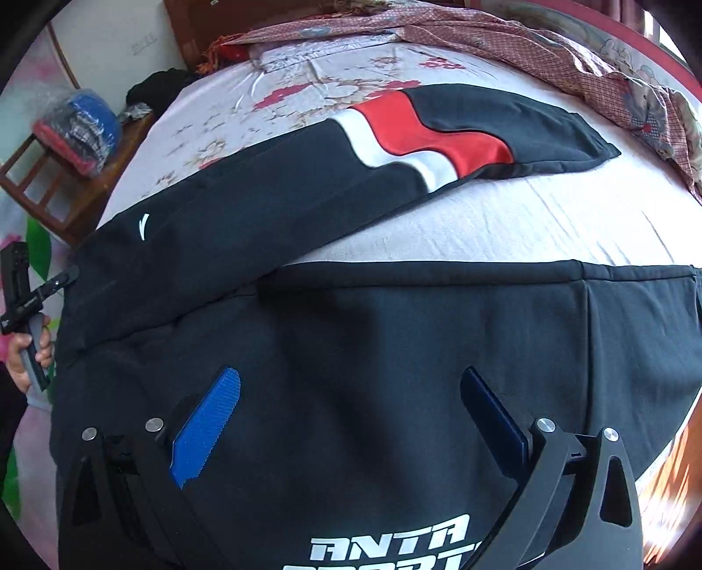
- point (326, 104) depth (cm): 35
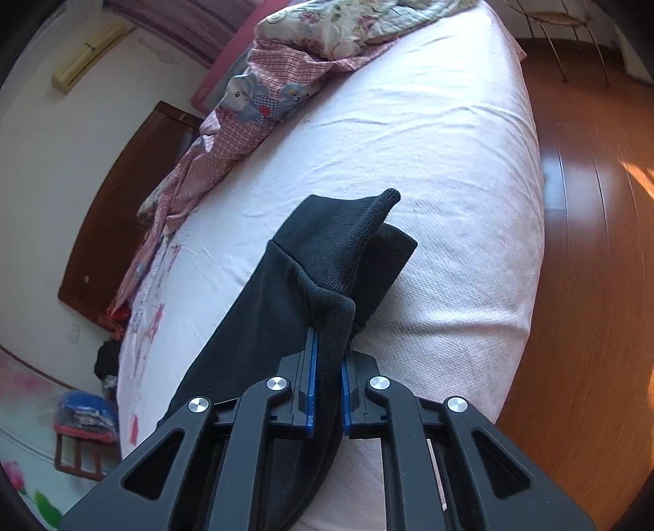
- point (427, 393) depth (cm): 11
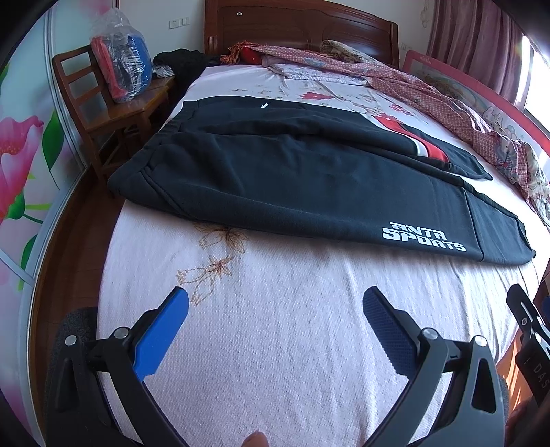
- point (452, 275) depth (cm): 20
